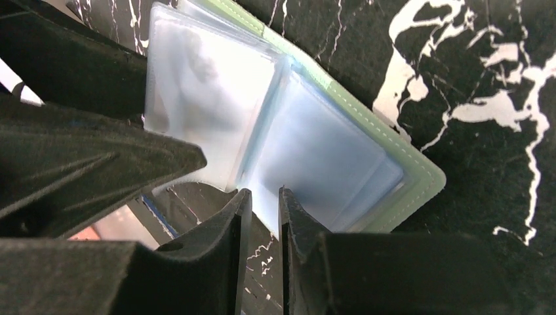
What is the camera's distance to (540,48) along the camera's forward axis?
78mm

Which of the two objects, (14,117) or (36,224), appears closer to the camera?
(14,117)

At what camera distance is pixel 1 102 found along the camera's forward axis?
0.283ft

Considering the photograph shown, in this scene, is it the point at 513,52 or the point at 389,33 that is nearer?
the point at 513,52

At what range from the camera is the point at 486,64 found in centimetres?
8.7

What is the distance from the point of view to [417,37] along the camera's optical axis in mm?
97

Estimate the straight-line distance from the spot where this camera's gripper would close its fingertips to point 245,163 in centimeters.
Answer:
2.6

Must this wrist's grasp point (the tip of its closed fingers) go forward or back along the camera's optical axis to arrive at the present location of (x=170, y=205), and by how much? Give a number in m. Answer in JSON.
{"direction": "forward", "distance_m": 0.151}

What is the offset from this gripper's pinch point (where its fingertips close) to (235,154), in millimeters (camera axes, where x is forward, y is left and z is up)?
(18, 18, 21)

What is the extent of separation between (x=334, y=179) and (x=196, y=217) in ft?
0.57

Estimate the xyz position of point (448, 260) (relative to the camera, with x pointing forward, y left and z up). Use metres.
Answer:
(0.032, -0.019, -0.011)

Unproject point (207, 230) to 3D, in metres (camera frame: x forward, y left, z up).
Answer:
(0.088, 0.022, -0.022)

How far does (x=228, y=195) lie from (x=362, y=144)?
0.404 ft

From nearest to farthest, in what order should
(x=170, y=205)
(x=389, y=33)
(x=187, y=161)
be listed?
(x=389, y=33) → (x=187, y=161) → (x=170, y=205)

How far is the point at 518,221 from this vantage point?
9.5cm

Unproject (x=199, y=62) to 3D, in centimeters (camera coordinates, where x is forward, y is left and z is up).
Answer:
(14.8, 4.1, 5.1)

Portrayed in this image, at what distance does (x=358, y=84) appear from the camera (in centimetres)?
11.7

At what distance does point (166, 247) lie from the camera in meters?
0.07

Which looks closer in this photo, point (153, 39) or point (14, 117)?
point (14, 117)

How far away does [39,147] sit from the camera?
96 mm

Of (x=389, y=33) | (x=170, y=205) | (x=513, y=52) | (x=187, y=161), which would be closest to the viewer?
(x=513, y=52)

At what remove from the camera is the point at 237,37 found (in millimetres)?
137

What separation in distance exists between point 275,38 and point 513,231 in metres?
0.12

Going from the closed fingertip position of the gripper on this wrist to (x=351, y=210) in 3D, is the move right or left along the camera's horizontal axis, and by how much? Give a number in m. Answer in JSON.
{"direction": "right", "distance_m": 0.042}

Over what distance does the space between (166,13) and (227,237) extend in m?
0.11

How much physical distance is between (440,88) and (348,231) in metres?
0.07

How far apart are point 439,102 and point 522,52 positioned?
0.03 meters
